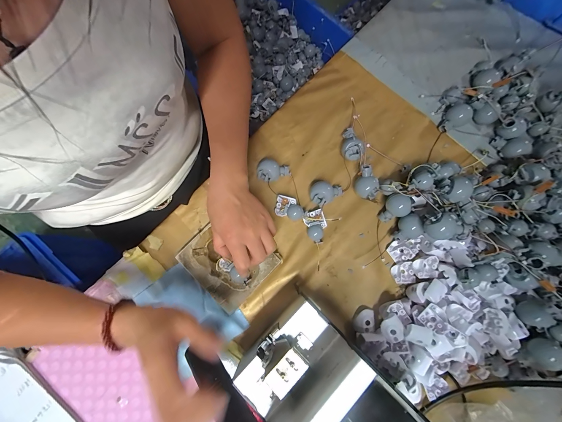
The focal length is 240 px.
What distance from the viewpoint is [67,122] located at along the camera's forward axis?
0.553ft

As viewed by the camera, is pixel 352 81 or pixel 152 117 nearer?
pixel 152 117

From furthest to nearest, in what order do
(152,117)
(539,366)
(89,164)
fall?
1. (539,366)
2. (152,117)
3. (89,164)

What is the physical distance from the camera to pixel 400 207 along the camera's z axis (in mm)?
367

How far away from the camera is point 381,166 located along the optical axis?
1.357ft

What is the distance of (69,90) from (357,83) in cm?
44.2

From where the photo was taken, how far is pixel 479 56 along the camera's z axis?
480 mm

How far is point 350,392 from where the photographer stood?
216mm

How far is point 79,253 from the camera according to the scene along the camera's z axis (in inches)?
35.29

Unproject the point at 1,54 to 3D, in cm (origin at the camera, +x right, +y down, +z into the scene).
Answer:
(-16.4, -9.2, 14.2)

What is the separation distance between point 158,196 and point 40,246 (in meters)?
0.768

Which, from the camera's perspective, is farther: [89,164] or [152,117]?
[152,117]

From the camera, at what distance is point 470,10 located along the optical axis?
0.522 metres

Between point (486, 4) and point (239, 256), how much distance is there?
2.452 feet

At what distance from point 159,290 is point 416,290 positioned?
37.7 centimetres

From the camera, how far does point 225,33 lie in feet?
0.950

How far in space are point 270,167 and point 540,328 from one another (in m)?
0.454

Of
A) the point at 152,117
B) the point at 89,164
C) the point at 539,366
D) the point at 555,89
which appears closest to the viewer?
the point at 89,164

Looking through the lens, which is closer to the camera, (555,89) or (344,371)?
(344,371)

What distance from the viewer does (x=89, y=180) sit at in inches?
7.68

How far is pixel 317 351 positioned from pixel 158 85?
316 millimetres

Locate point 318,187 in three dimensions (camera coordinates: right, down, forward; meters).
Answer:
(0.058, -0.036, 0.371)

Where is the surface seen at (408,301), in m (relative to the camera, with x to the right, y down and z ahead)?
(0.187, 0.133, 0.354)
